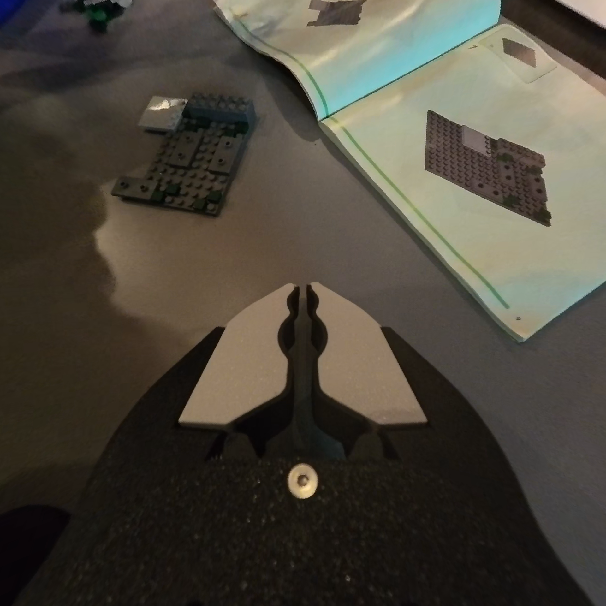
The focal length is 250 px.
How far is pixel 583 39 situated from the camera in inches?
8.04

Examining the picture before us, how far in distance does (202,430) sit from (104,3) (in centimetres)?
42.5

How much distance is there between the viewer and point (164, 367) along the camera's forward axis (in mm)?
149

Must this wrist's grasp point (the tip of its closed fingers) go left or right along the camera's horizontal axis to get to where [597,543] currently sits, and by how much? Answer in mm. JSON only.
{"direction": "right", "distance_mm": 131}

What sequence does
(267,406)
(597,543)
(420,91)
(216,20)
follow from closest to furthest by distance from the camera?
1. (267,406)
2. (597,543)
3. (420,91)
4. (216,20)

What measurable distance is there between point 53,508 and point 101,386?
0.060m

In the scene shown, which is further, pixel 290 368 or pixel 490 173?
pixel 490 173

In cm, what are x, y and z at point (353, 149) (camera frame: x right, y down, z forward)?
(3.6, -11.0, 18.1)

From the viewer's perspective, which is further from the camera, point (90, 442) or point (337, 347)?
point (90, 442)

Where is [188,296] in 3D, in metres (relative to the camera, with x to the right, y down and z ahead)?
(-0.073, -0.004, 0.162)

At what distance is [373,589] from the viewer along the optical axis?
0.123 ft

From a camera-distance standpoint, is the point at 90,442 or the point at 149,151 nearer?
the point at 90,442

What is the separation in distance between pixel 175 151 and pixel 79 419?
187 millimetres

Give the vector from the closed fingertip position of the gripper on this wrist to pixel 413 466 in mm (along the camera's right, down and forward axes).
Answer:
(24, 44, -89)

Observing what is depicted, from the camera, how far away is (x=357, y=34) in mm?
191

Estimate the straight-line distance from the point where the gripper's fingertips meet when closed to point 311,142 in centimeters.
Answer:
12.3

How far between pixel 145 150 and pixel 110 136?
1.49 inches

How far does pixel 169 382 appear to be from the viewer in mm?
74

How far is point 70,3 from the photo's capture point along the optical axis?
0.858ft

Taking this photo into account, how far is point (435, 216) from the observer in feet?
0.535

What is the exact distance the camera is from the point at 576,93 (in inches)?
7.26

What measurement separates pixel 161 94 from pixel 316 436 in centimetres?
29.3

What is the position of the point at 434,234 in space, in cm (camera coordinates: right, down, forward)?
(8.3, -4.3, 16.0)

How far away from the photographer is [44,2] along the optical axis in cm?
27.2

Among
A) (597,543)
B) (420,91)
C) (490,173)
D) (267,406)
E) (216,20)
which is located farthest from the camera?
(216,20)

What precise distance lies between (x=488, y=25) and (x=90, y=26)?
1.208 ft

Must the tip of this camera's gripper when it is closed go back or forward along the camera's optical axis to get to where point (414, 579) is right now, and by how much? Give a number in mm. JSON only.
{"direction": "back", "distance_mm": 106}
